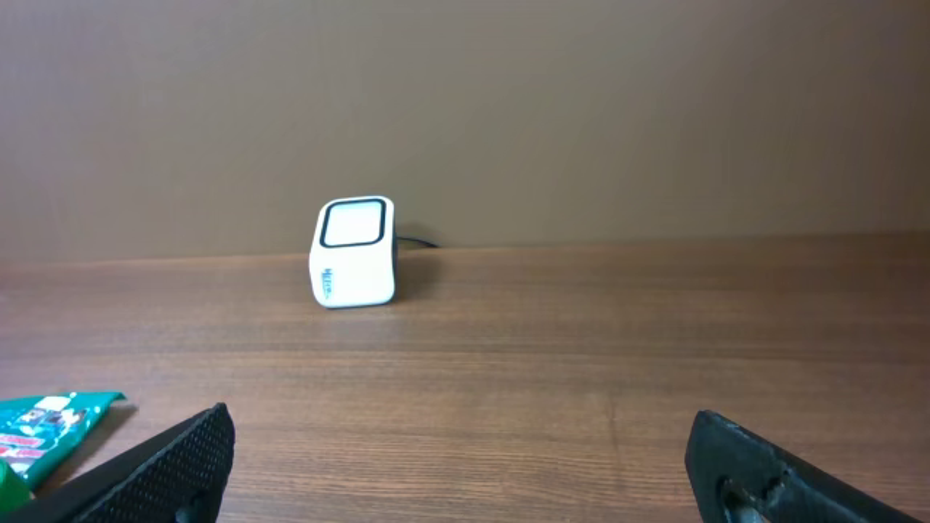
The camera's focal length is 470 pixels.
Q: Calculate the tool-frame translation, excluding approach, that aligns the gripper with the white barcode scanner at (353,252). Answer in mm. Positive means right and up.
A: (-117, -131)
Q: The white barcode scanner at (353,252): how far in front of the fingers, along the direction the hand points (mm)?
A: 390
